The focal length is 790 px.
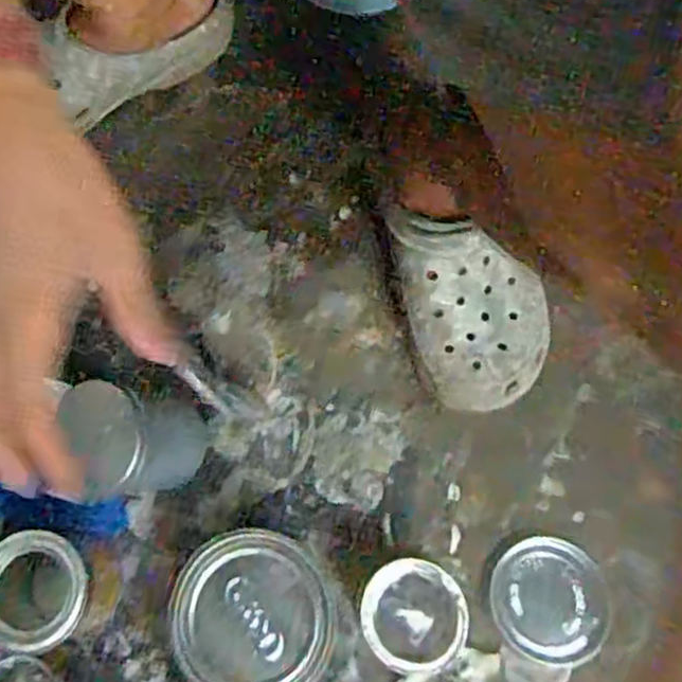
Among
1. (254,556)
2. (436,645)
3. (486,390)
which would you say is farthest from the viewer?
(486,390)

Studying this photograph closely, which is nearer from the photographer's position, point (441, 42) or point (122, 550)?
point (441, 42)

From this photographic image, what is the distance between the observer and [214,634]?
52.0cm

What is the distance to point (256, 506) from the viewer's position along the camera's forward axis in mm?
666

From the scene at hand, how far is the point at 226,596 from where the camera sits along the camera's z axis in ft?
1.722

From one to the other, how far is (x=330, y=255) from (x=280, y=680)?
0.347 meters

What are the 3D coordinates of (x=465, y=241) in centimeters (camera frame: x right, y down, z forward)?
(9.4, -7.7, 61.0)

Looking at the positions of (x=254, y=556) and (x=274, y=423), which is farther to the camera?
(x=274, y=423)

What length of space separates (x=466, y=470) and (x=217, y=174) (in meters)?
0.340

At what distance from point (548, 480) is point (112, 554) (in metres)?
0.357

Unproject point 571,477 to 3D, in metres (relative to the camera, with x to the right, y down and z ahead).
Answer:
(0.184, 0.107, 0.678)

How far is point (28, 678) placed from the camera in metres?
0.567

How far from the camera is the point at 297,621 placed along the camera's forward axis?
53.1 cm

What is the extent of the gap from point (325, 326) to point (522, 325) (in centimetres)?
16.6

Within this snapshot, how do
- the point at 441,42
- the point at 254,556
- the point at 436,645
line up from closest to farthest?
the point at 441,42 → the point at 254,556 → the point at 436,645

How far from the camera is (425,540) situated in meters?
0.668

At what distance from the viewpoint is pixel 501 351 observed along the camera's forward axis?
65.7cm

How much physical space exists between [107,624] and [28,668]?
0.076 metres

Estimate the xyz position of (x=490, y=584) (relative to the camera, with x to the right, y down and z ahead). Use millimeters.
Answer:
(115, 188, 663)

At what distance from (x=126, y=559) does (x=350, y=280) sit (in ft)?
0.982

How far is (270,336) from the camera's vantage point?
0.696 m

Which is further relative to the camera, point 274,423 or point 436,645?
point 274,423

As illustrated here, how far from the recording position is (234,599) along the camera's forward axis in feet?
1.724
